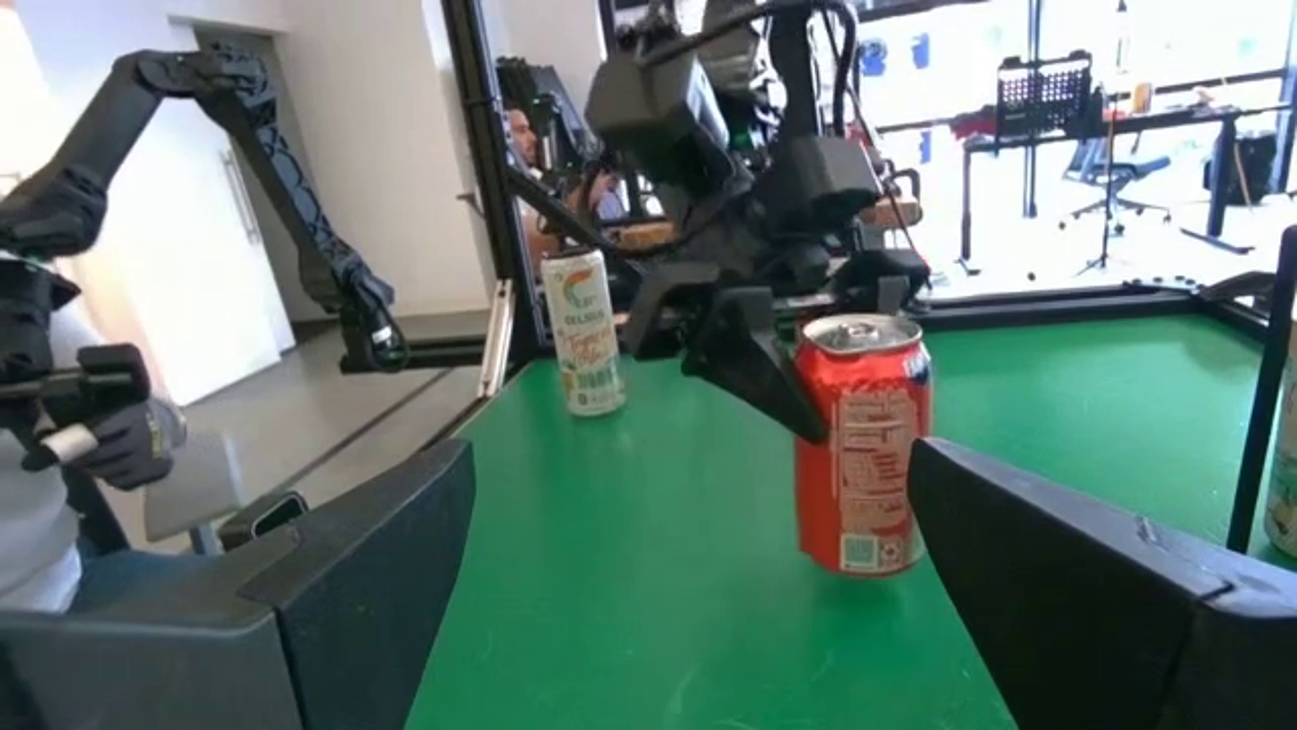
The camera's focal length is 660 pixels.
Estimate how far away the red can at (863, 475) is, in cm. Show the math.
Real size ≈ 12.2 cm
Edges: (863, 315), (863, 574)
Size in the image = 574 − 315 = 259 px
Depth = focal length × real size ÷ size in the image = 660 × 12.2 ÷ 259 = 31.1 cm
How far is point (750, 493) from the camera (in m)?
0.438
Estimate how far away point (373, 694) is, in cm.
7.5
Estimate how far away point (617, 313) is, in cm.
83.3
